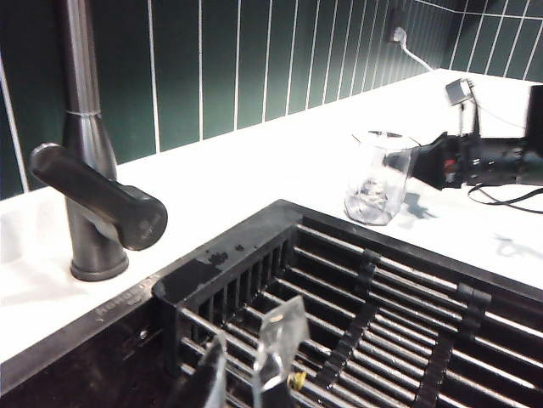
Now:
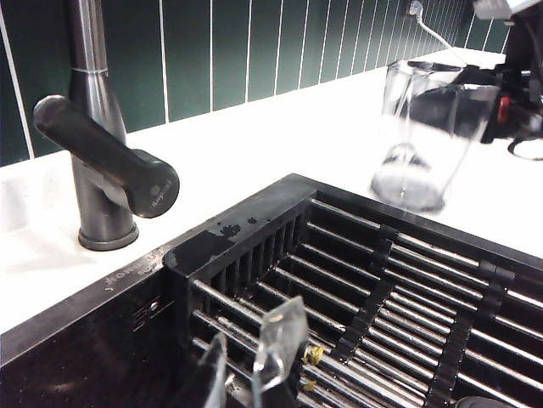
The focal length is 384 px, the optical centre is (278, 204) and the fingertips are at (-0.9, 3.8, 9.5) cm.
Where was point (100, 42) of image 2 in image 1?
[93, 87]
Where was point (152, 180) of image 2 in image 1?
[141, 215]
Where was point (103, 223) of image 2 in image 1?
[94, 254]
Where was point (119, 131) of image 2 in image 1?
[110, 169]
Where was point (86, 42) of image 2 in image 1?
[80, 88]
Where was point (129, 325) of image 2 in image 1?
[119, 354]
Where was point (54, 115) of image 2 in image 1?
[49, 161]
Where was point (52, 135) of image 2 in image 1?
[46, 179]
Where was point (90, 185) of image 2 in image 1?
[82, 219]
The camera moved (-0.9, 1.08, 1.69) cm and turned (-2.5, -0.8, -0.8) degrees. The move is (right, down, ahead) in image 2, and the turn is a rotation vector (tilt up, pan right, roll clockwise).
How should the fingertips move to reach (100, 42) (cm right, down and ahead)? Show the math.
Match in image 1: (93, 87)
Lens distortion: small
Without the rotation = (93, 87) rotated by (2.5, 0.8, 0.8) degrees = (99, 67)
Shift in y = 67 - 42 = 25 px
Pixels from centre = 67 - 204 = -137 px
Depth = (focal length · move down - pixels from centre · move ahead) / shift = (384 · 1.08 - (-137) · 1.69) / 25 = (414.72 - (-231.53)) / 25 = 646.25 / 25 = 25.9 cm
Right of the camera ≈ -11.9 cm
Down from the camera ≈ -10.8 cm
Offset = (right, down, depth) - fingertips = (-11.9, -10.8, 25.9) - (-0.9, 3.8, 9.5) = (-11.0, -14.6, 16.4) cm
If I closed now, would that point be between the fingertips? no
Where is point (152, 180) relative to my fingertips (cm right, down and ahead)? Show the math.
Match in image 1: (141, 215)
Lens distortion: small
Without the rotation = (141, 215) rotated by (2.5, 0.8, 0.8) degrees = (147, 196)
Shift in y = 196 - 180 = 16 px
Pixels from centre = 196 - 204 = -8 px
Depth = (focal length · move down - pixels from centre · move ahead) / shift = (384 · 1.08 - (-8) · 1.69) / 16 = (414.72 - (-13.52)) / 16 = 428.24 / 16 = 26.8 cm
Right of the camera = (x - centre x) · depth / focal length = (152 - 278) · 26.8 / 384 = -8.8 cm
Down from the camera = (y - centre y) · depth / focal length = (180 - 204) · 26.8 / 384 = -1.7 cm
Offset = (right, down, depth) - fingertips = (-8.8, -1.7, 26.8) - (-0.9, 3.8, 9.5) = (-7.9, -5.5, 17.3) cm
If I closed now, would that point be between the fingertips? no
